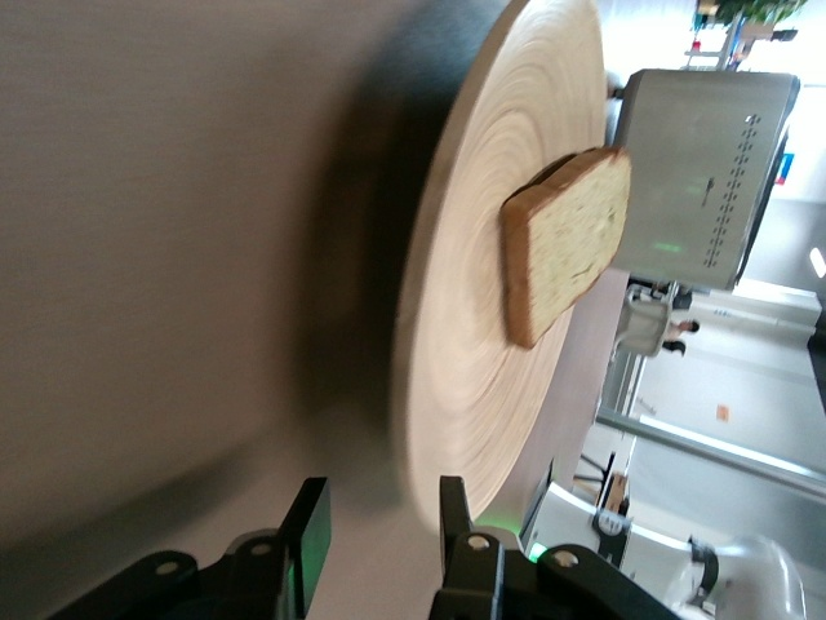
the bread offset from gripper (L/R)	Right: 107mm.
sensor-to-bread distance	331mm.
